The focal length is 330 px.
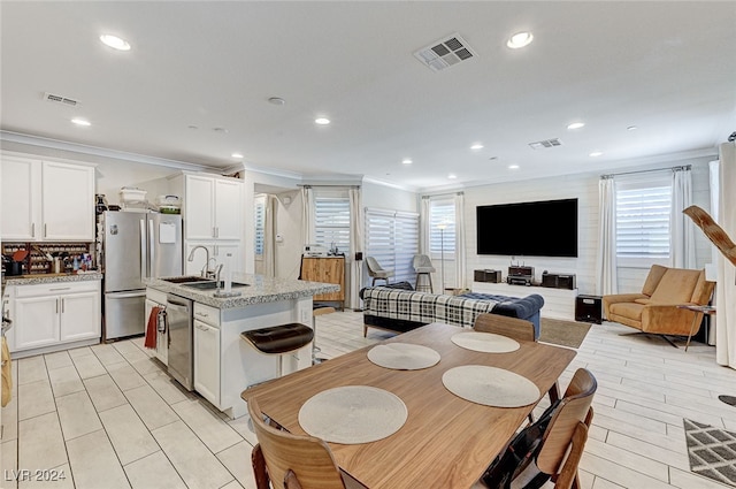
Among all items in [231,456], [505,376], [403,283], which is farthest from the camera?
[403,283]

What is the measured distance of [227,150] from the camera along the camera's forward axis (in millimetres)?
4773

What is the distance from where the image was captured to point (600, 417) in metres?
2.56

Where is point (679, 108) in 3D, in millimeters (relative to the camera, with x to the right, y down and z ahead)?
(3079, -1343, 3271)

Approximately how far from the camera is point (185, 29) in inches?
81.0

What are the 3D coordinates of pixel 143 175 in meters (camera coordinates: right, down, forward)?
(-3.51, -1.08, 5.16)

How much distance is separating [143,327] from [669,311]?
6.90m

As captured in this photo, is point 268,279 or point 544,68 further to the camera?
point 268,279

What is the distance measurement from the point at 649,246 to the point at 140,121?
7.32 metres

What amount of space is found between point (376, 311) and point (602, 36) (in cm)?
344

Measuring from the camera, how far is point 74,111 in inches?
131

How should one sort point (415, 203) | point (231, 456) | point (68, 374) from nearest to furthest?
point (231, 456), point (68, 374), point (415, 203)

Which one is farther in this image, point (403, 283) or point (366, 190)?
point (366, 190)

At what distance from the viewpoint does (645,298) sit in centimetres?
489

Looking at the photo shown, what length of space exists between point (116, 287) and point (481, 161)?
561 centimetres

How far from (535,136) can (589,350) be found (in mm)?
2754

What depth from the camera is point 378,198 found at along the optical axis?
7.22 m

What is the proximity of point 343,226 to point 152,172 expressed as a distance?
335 centimetres

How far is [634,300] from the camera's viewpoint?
4.89 m

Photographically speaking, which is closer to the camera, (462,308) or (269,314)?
(269,314)

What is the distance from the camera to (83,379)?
3.17 metres

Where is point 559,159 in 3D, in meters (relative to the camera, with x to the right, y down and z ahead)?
(3.06, -1.36, 5.27)

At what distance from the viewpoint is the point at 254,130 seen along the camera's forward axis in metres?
3.93
